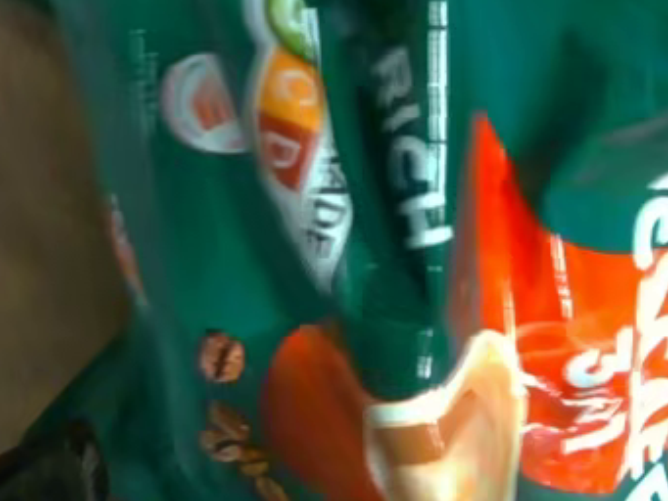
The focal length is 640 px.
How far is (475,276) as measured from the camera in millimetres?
92

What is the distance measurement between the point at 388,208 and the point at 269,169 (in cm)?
1.5

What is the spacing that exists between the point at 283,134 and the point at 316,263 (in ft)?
0.054

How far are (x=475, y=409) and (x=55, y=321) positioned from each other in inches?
7.85

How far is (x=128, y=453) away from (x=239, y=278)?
106mm

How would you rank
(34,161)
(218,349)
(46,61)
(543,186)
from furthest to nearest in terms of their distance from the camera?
(34,161)
(46,61)
(218,349)
(543,186)

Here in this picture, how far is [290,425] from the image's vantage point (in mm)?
117

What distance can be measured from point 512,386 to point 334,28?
2.67 inches

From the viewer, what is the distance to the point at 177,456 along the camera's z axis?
145mm

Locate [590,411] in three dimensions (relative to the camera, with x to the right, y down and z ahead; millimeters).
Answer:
(51, 32, 122)

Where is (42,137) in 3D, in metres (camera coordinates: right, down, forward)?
(-0.088, -0.035, 0.205)

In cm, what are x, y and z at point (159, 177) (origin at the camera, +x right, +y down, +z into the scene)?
(-2.6, -1.1, 9.9)

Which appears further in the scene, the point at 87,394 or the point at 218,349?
the point at 87,394

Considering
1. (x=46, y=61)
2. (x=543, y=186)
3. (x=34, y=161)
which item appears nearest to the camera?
(x=543, y=186)

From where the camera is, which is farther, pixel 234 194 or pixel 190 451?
pixel 190 451

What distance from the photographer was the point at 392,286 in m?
0.079

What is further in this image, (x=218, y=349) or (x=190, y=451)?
(x=190, y=451)

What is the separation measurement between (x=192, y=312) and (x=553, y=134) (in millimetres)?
66

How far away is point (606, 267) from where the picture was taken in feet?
0.338

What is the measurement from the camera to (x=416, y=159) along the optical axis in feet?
0.249

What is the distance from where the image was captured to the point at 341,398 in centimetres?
10.9

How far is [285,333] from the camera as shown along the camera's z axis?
0.350 ft

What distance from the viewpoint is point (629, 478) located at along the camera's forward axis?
148 mm
